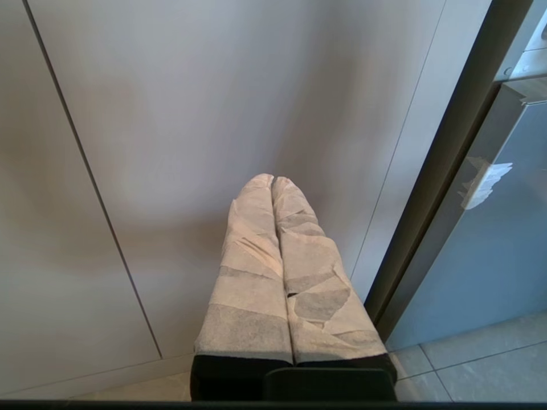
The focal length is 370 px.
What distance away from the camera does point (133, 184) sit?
47.6 cm

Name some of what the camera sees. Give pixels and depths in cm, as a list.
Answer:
- cabinet door (187, 114): 43.3 cm

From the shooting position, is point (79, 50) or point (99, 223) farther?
point (99, 223)

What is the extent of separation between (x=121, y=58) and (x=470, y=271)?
0.782m

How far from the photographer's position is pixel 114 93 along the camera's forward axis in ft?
1.260

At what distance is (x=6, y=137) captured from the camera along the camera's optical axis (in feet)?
1.224

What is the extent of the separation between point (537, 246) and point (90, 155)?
0.874 meters

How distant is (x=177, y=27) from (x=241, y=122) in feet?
0.456

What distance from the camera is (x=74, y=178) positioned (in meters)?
0.438

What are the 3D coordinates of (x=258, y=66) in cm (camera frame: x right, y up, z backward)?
(-1.8, 15.9, -42.3)

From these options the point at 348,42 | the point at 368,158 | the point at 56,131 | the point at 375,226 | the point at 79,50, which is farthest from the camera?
the point at 375,226

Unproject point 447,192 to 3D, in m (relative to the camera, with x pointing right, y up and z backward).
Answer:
(0.304, 0.022, -0.679)

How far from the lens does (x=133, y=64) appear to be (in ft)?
1.217

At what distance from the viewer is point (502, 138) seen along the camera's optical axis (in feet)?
1.760

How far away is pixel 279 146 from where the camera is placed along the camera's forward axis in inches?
20.34

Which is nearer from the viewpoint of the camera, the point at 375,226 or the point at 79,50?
the point at 79,50

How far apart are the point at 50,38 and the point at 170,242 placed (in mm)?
337

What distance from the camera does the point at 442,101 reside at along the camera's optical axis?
565 millimetres
